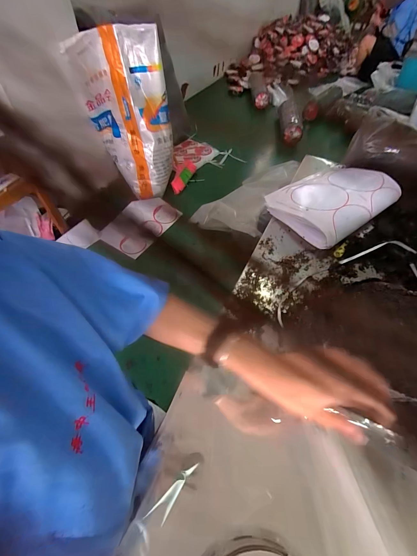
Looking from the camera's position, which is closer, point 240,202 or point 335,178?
point 335,178

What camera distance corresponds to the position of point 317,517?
1.270 feet

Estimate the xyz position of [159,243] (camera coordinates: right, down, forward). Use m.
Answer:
(-0.322, -0.224, 1.630)

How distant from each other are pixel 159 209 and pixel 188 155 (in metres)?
0.742

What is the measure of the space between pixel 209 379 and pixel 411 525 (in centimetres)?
37.2

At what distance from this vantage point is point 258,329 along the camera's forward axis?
55.4cm

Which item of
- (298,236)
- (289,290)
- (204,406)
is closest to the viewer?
(204,406)

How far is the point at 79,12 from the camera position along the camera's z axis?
1483mm

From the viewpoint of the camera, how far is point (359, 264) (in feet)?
2.140

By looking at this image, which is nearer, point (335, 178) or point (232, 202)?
point (335, 178)

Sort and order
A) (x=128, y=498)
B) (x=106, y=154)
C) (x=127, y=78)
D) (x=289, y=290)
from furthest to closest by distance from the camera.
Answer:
(x=106, y=154)
(x=127, y=78)
(x=289, y=290)
(x=128, y=498)

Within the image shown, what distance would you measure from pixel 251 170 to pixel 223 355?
70.47 inches

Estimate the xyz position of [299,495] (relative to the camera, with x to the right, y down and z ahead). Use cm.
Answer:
(15.1, 35.9, 41.3)

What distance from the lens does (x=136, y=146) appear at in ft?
5.036

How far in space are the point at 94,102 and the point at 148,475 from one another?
176.9cm

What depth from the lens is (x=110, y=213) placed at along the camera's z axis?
190.1 cm

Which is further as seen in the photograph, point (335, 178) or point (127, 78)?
point (127, 78)

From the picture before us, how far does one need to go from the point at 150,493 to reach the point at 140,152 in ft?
5.412

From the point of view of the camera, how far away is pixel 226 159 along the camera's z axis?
2.026m

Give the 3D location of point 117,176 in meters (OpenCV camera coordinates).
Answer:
(-0.662, -0.736, 1.816)

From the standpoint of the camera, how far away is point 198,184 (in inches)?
73.75

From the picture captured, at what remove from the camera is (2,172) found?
109.5cm

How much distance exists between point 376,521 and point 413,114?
3.273ft
